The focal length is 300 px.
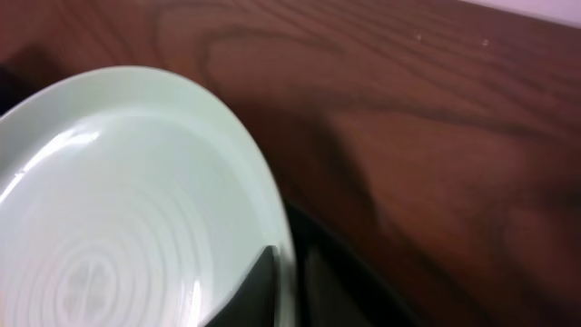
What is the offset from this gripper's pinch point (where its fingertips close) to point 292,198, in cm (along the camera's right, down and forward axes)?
(0.3, -1.8, 4.5)

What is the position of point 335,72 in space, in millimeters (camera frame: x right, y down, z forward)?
(28, -53, 173)

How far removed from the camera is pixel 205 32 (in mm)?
231

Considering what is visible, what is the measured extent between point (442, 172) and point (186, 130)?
116 mm

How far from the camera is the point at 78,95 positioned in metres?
0.14

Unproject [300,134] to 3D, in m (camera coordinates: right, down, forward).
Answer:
(0.006, -0.015, 0.157)

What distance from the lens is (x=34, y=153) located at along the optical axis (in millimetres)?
149

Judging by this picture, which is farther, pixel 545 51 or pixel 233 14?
pixel 233 14

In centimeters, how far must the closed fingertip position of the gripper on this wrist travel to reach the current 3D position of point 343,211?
4.6

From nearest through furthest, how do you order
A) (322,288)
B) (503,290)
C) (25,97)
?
(322,288) < (503,290) < (25,97)

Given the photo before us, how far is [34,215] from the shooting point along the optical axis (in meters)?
0.14

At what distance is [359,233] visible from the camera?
0.12 metres

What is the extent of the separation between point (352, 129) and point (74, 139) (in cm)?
14.1

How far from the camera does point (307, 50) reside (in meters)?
0.19

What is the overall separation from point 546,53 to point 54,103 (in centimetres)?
24.2

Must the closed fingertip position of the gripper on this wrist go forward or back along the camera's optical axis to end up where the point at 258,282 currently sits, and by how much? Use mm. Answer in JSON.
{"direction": "back", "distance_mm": 26}

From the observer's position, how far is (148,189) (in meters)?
0.13

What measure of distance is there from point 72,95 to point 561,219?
8.53 inches

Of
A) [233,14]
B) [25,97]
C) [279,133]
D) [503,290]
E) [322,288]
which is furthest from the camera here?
[25,97]

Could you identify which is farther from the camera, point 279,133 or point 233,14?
point 233,14

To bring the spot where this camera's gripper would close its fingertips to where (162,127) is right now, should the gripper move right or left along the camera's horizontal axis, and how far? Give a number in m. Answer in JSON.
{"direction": "left", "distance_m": 0.059}

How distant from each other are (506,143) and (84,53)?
332 millimetres

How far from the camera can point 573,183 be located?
0.364 feet

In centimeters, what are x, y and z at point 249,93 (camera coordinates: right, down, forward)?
(-2.4, -4.3, 18.4)

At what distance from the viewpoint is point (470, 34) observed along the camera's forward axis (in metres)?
0.16

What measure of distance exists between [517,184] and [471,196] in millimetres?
18
